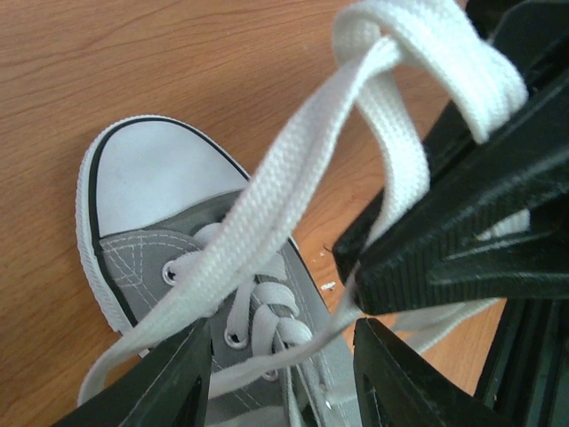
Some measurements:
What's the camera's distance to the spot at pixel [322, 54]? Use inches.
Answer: 12 inches
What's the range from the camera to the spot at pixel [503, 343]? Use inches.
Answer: 10 inches
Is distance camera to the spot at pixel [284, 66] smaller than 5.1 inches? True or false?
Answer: false
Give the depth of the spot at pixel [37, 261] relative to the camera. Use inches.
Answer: 6 inches
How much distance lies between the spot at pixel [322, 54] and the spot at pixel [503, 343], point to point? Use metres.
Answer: 0.26 metres
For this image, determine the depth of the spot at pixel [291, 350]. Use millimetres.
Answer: 103 millimetres
